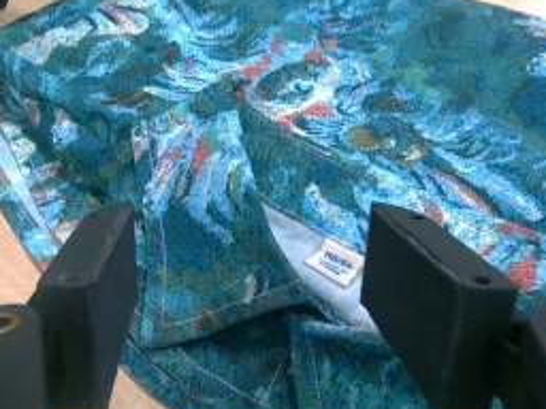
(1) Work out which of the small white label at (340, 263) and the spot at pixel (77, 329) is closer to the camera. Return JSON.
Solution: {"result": "spot at pixel (77, 329)"}
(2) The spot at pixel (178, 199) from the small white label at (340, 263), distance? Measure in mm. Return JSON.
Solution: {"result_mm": 56}
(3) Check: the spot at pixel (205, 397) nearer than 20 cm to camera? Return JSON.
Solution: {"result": true}
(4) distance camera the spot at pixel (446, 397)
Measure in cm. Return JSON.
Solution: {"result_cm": 7.7}
